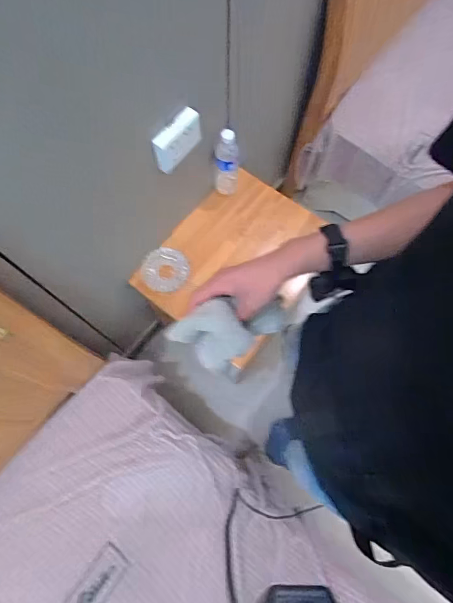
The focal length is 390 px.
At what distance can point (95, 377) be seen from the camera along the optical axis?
3.428 feet

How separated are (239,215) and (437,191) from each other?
0.753 meters

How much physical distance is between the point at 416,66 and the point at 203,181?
3.143 feet

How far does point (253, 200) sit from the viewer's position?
1183 millimetres

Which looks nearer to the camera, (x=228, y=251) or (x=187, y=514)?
(x=187, y=514)

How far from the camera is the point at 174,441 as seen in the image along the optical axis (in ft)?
3.336

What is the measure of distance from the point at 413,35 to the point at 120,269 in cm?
139.8

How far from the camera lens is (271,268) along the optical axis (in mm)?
494

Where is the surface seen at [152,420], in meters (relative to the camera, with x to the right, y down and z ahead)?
(-0.195, 0.310, 1.024)

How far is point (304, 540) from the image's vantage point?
3.257ft

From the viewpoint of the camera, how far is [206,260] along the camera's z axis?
1.109 meters

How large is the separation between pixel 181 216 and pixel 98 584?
3.174ft

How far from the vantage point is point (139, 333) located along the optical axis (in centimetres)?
134.3

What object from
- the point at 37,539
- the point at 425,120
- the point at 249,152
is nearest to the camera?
the point at 37,539

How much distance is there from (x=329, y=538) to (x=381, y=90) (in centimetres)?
146.1

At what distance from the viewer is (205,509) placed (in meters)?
0.987

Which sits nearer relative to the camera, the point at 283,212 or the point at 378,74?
the point at 283,212

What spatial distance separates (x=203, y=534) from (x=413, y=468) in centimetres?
77.8

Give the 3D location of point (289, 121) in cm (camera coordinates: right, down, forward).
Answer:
(29.4, -84.2, 177.2)

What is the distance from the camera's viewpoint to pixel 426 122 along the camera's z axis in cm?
137.8

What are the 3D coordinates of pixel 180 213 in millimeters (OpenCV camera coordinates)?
(-139, -269, 1167)

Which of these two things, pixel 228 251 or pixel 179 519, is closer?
pixel 179 519

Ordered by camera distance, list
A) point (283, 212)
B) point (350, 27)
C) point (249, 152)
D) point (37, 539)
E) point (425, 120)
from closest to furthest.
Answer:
point (37, 539) → point (283, 212) → point (425, 120) → point (350, 27) → point (249, 152)
